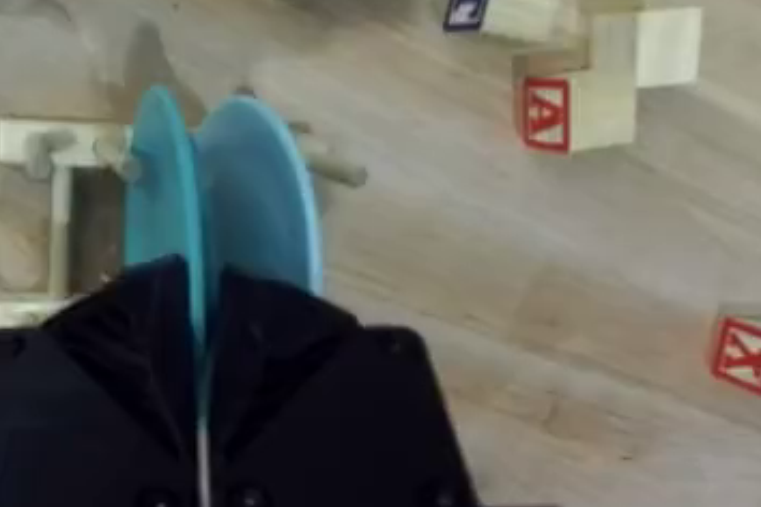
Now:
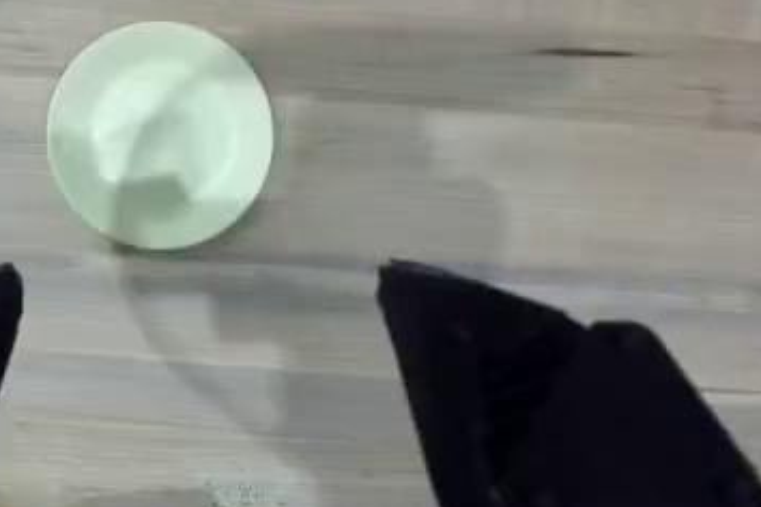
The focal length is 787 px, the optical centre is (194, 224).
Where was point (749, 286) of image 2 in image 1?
out of view
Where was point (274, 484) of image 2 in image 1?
out of view
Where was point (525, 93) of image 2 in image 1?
out of view
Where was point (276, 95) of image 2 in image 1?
out of view
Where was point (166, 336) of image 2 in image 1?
out of view
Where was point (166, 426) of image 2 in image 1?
out of view
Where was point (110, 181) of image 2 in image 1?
out of view
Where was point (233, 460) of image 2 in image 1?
out of view
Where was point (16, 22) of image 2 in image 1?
out of view
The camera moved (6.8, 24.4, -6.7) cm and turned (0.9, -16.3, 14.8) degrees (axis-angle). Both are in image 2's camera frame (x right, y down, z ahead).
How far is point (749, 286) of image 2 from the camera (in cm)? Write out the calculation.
In image 1: out of view, so can't triangulate
Depth by eye ≈ 41.4 cm
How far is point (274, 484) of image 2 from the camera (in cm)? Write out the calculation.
In image 1: out of view, so can't triangulate
Depth by eye ≈ 43.4 cm
